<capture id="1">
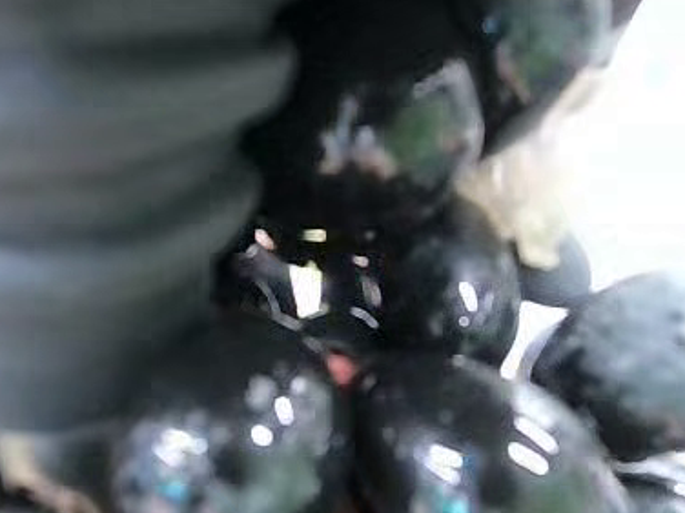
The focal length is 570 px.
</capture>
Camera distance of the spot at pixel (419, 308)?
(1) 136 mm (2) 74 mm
2
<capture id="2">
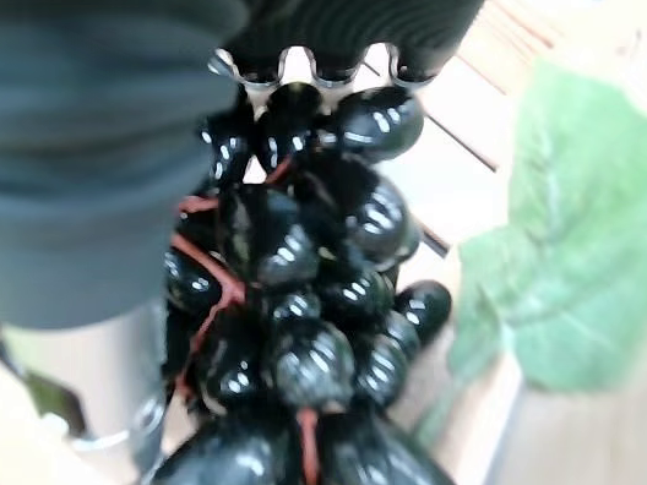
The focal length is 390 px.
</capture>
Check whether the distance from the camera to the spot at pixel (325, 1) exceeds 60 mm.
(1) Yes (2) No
1
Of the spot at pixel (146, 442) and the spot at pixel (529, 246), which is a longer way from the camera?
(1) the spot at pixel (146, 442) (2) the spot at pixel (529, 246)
2
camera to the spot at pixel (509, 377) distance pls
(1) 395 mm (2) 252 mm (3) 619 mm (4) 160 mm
4
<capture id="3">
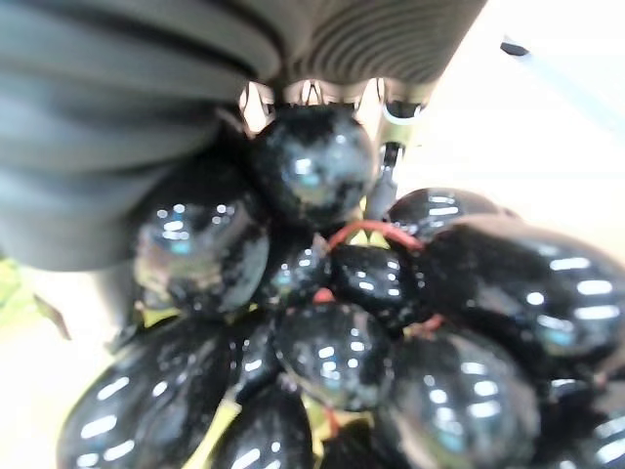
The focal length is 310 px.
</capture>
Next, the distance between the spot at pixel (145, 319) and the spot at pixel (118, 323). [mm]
5 mm.
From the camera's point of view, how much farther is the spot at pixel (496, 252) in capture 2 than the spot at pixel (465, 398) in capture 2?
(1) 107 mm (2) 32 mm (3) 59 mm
2
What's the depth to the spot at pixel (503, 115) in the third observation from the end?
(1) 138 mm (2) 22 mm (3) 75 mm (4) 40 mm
3
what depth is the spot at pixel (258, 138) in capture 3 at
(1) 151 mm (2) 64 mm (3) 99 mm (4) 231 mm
2
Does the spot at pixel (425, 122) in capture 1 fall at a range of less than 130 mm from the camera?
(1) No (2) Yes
2
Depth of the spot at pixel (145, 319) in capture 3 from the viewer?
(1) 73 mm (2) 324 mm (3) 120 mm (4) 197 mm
1
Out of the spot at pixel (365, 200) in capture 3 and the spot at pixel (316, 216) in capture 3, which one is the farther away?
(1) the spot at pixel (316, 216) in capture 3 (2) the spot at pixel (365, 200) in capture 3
2
